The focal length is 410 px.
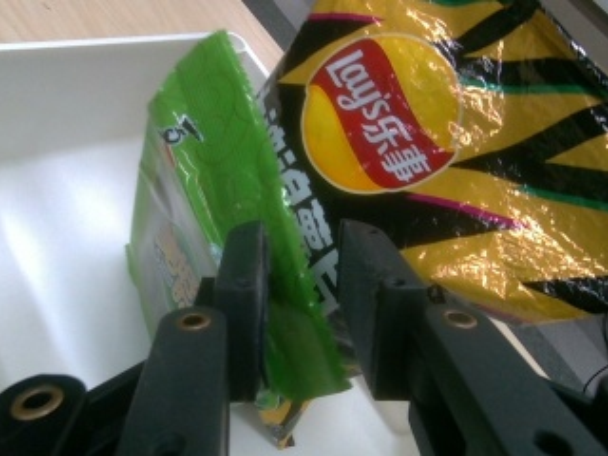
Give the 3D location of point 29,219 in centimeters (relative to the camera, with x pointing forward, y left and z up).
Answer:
(22.4, 15.9, 0.5)

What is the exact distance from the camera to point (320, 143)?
0.515 feet

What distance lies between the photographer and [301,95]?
0.16 m

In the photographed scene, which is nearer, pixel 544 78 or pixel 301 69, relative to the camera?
pixel 544 78

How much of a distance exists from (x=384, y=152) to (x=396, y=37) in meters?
0.04

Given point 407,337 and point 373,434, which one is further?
point 373,434

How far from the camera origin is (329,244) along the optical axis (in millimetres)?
147

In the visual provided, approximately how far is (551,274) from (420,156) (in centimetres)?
5.2

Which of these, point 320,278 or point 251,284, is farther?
point 320,278

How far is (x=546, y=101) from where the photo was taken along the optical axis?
12.3 cm

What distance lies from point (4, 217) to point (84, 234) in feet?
0.14

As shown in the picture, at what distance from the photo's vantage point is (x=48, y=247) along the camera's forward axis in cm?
22.1

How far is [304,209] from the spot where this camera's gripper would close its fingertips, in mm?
46

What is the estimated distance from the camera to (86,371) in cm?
20.1

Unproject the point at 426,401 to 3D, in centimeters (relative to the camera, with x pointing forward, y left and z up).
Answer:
(7.3, -2.1, -3.0)

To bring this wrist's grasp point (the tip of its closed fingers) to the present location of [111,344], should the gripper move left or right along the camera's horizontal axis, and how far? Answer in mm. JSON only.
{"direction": "left", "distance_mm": 102}

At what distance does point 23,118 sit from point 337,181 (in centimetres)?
18.4

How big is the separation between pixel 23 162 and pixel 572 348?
173.1cm

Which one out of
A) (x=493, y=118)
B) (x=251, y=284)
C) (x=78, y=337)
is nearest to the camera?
(x=251, y=284)

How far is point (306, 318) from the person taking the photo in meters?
0.10

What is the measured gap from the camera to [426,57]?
14.2 cm

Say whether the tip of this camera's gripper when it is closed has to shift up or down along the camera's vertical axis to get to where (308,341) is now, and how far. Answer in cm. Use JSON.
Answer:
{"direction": "down", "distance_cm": 2.2}

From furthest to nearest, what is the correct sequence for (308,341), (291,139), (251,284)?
(291,139) → (308,341) → (251,284)

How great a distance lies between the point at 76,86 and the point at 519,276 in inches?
9.13

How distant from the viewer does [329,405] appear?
256 millimetres

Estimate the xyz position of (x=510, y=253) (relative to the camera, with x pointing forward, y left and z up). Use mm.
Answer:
(118, -56, -7)

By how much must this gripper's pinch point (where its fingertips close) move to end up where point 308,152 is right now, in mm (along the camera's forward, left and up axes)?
(47, -3, 35)
